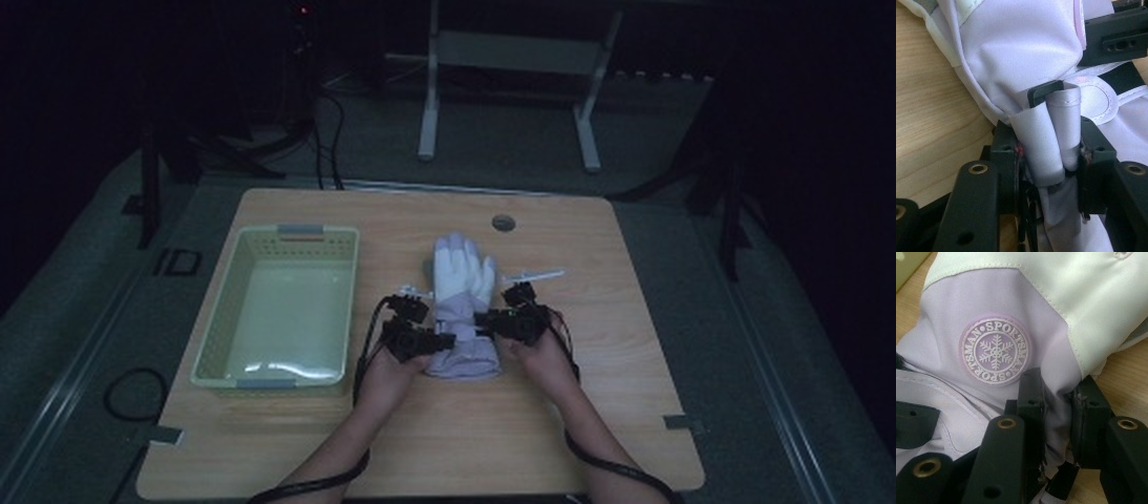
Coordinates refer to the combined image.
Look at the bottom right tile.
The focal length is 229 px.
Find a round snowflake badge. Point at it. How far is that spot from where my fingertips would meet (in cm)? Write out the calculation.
Where the fingertips would meet: at (1049, 391), depth ~ 11.2 cm
Round snowflake badge: at (996, 350), depth ~ 8.9 cm
Ahead = object depth - fingertip depth = 8.9 - 11.2 = -2.3 cm
Right of the fingertips ~ -2.2 cm
Down from the fingertips ~ -1.7 cm
Straight-line distance = sqrt(ahead**2 + right**2 + down**2) = sqrt((-2.3)**2 + (-2.2)**2 + (-1.7)**2) = 3.6 cm
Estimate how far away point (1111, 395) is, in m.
0.129
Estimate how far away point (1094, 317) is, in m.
0.085
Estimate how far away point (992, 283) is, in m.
0.081
